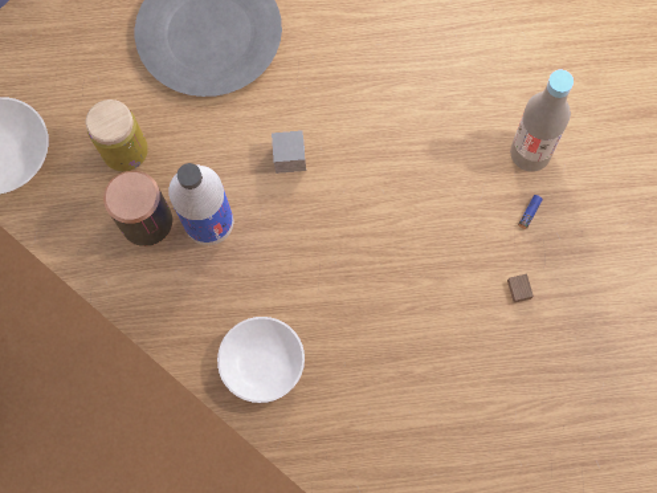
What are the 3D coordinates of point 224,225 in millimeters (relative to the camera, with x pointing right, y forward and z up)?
(-142, 1427, 28)

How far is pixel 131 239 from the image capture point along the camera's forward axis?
1.442m

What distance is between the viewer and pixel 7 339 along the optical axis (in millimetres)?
814

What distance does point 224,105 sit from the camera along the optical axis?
1.530 m

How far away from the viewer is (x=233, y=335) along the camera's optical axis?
1406mm

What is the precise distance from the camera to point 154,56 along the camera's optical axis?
1542 millimetres

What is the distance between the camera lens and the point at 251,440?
138.5cm

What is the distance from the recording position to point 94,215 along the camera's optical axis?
1484 millimetres

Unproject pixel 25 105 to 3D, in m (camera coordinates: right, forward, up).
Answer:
(-0.432, 1.499, 0.201)

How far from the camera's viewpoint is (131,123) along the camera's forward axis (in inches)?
55.55

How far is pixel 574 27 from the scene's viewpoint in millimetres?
1555
